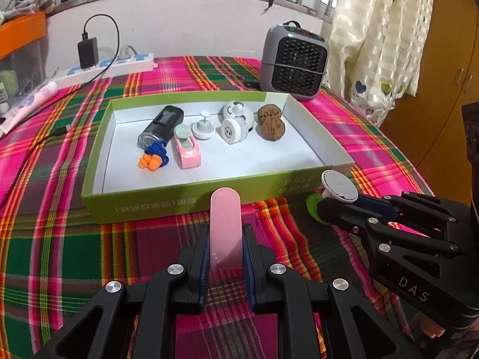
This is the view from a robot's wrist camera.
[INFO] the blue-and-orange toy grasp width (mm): 29
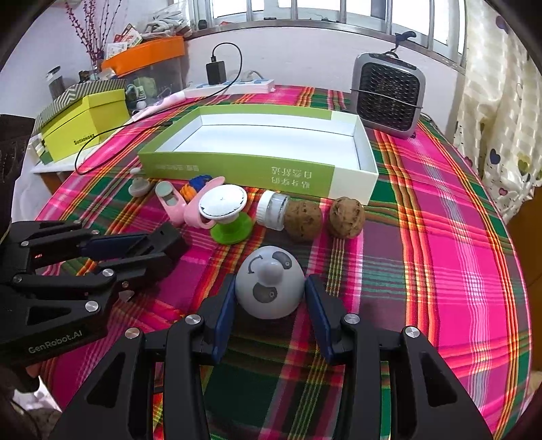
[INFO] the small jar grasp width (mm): 20
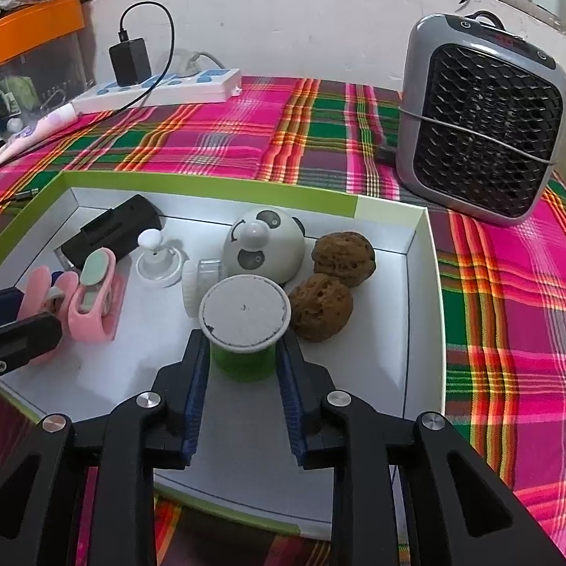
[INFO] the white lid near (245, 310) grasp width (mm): 33
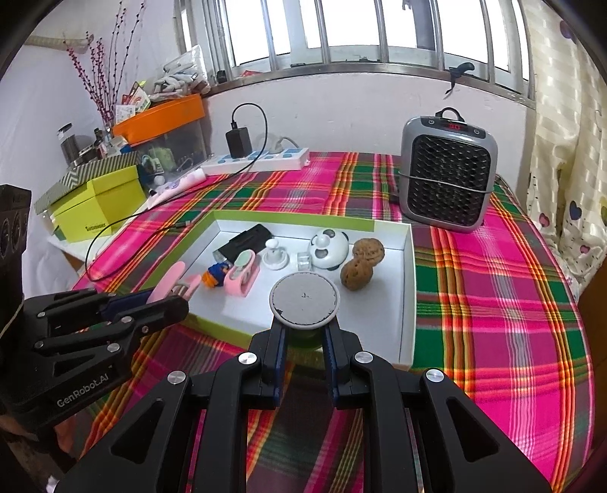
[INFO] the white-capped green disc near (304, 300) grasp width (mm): 33
